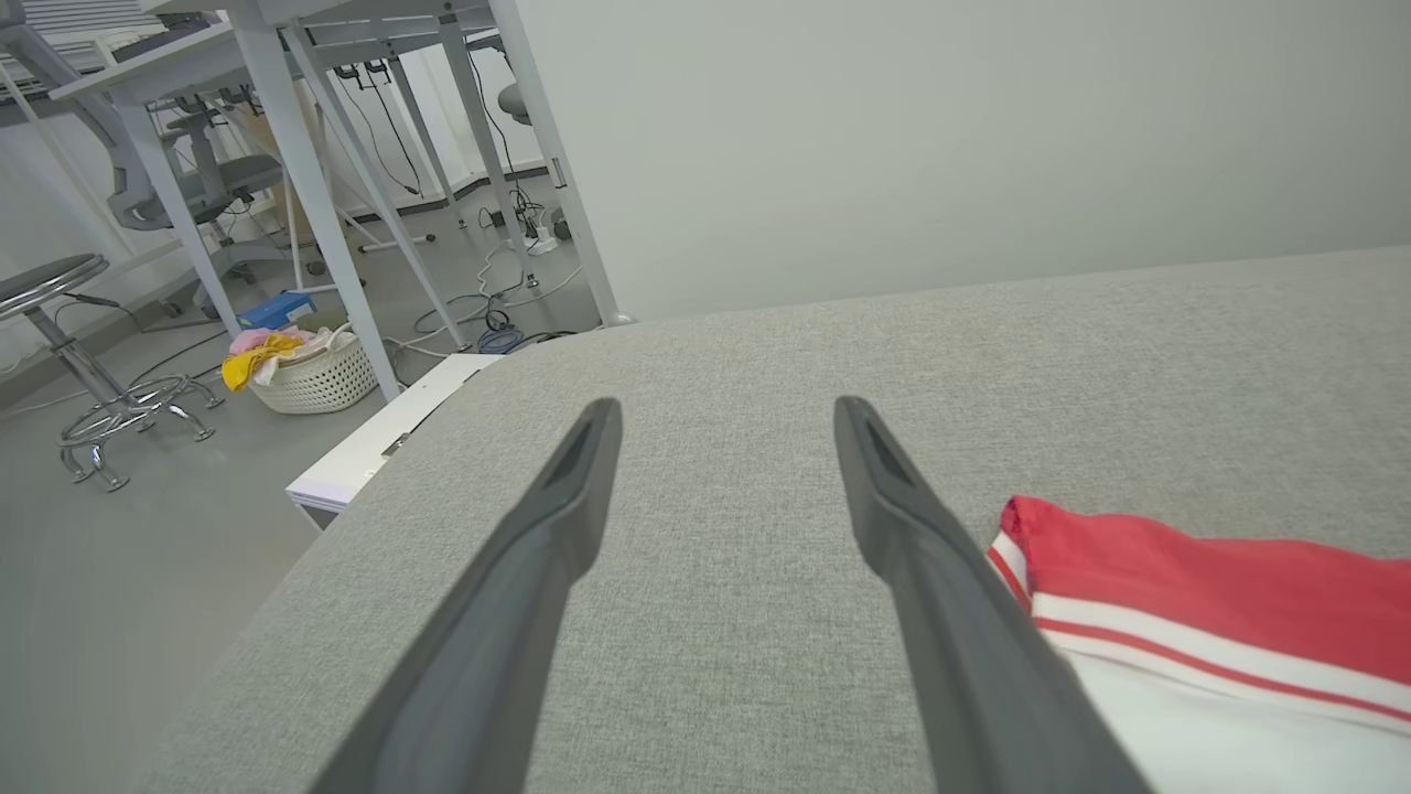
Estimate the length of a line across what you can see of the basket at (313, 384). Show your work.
True span ≈ 11.9 cm
Edges: (305, 360), (322, 411)
Span in the image = √((322 − 305)² + (411 − 360)²) = 54 px
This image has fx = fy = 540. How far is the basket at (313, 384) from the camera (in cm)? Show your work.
Depth = focal length × true span ÷ span in the image = 540 × 11.9 ÷ 54 = 119.0 cm
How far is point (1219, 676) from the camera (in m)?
0.14
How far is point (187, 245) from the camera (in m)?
1.29
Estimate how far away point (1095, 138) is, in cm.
50.9
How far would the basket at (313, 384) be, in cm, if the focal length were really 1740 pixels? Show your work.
Depth = focal length × true span ÷ span in the image = 1740 × 11.9 ÷ 54 = 383.4 cm
